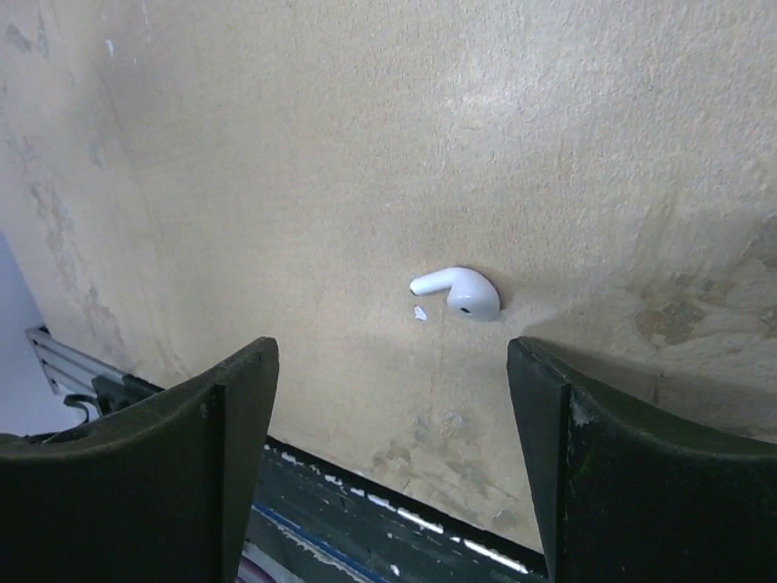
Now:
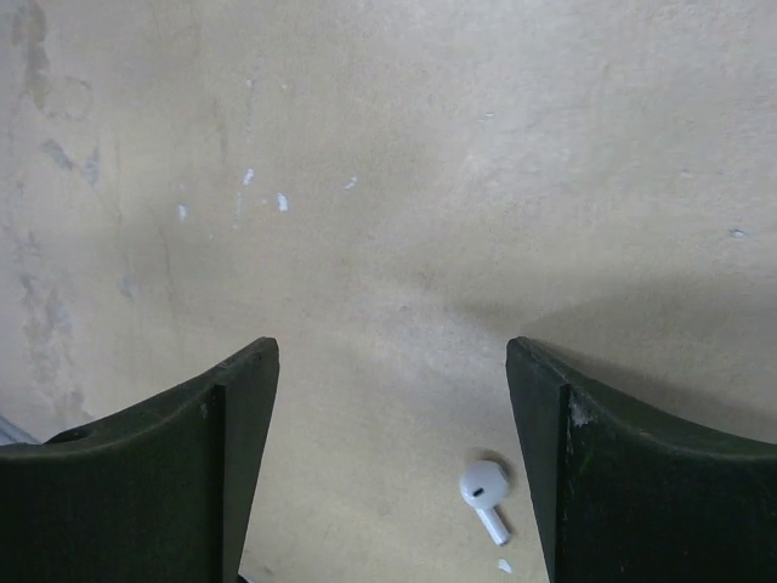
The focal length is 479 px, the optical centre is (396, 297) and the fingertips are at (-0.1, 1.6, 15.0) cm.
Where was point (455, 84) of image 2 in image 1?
out of view
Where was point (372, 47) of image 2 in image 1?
out of view
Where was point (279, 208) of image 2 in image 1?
out of view
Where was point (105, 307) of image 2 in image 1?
[87, 186]
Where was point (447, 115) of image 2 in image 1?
out of view
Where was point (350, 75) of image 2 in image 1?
out of view
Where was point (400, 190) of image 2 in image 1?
out of view
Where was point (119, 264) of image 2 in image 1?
[84, 132]
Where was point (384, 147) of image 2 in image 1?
out of view
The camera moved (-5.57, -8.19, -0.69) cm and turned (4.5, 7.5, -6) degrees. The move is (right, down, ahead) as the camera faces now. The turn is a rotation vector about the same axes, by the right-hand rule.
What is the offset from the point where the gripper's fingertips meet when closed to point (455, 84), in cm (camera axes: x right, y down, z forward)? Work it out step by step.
Match in image 1: out of view, so can't triangulate
Estimated depth ≈ 14.2 cm
Right of the camera = (x - centre x) · depth / focal length = (455 - 396) · 14.2 / 479 = 1.7 cm
Down from the camera = (y - centre y) · depth / focal length = (84 - 297) · 14.2 / 479 = -6.3 cm
Offset = (right, down, depth) - fingertips = (1.7, -6.3, 14.2) - (-0.1, 1.6, 15.0) = (1.8, -7.9, -0.8) cm
Between the fingers? no
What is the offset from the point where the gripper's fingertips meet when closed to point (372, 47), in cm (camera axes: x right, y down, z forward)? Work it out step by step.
Match in image 1: out of view, so can't triangulate
Estimated depth ≈ 15.4 cm
Right of the camera = (x - centre x) · depth / focal length = (372 - 396) · 15.4 / 479 = -0.8 cm
Down from the camera = (y - centre y) · depth / focal length = (47 - 297) · 15.4 / 479 = -8.0 cm
Offset = (right, down, depth) - fingertips = (-0.8, -8.0, 15.4) - (-0.1, 1.6, 15.0) = (-0.7, -9.6, 0.4) cm
Between the fingers? no
